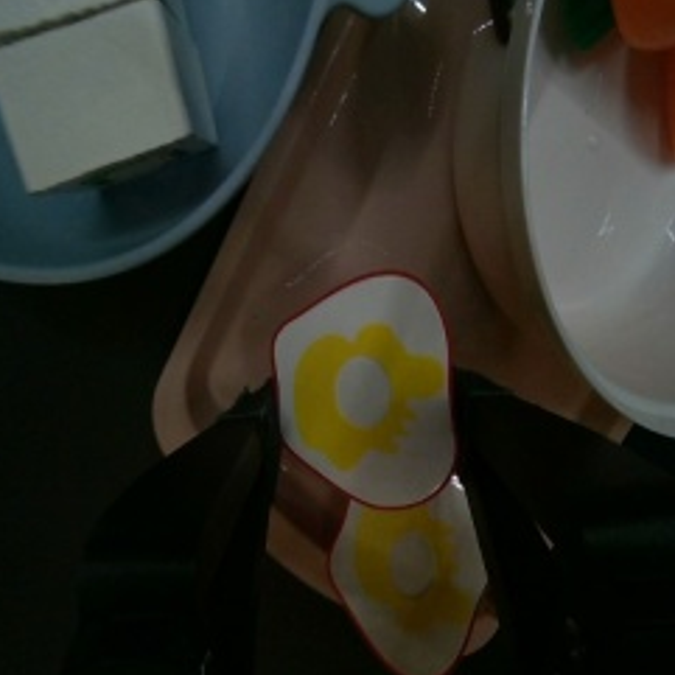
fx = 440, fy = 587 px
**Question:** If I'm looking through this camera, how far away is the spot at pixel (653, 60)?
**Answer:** 14.2 centimeters

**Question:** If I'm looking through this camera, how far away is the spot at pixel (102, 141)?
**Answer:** 9.8 centimeters

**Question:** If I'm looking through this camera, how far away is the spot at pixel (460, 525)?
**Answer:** 14.2 centimeters

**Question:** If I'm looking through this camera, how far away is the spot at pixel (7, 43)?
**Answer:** 9.5 centimeters

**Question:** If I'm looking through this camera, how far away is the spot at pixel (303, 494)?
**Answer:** 15.4 centimeters

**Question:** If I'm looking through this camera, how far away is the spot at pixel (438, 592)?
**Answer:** 14.1 centimeters

